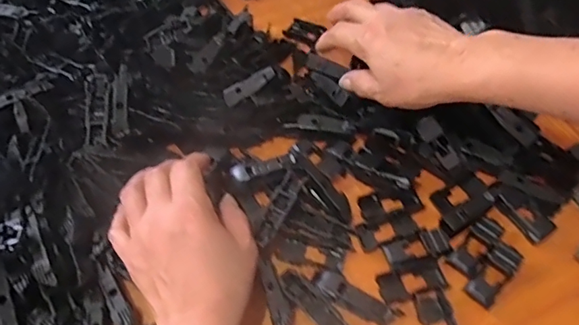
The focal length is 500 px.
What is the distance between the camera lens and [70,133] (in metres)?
0.466

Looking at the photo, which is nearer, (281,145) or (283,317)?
(283,317)

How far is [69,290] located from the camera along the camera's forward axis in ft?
1.228

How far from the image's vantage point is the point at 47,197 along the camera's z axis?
406mm

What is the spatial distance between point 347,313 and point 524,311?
0.133m

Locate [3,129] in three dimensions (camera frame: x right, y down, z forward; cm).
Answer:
(-25.2, -2.9, 44.3)

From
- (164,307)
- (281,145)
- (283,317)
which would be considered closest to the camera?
(164,307)

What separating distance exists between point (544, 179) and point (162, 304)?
330mm

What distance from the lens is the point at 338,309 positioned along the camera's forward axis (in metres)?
0.381

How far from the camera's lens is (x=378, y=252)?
40.6cm

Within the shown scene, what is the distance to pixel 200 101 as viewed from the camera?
47.4 cm

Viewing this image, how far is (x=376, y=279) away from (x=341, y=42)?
197mm

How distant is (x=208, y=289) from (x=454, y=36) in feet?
0.831

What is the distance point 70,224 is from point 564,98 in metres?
0.366

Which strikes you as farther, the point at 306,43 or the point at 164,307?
the point at 306,43

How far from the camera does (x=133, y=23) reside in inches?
20.08

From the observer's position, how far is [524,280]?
0.389 metres

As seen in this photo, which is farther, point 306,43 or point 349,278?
point 306,43

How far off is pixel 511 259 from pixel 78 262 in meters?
0.333

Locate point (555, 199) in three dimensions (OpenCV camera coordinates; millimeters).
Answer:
(216, 30, 409)

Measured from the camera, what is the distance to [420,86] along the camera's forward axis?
37.5cm

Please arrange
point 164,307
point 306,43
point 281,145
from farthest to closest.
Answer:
point 306,43 > point 281,145 > point 164,307

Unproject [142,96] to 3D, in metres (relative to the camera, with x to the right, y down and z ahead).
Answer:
(-0.134, -0.060, 0.458)
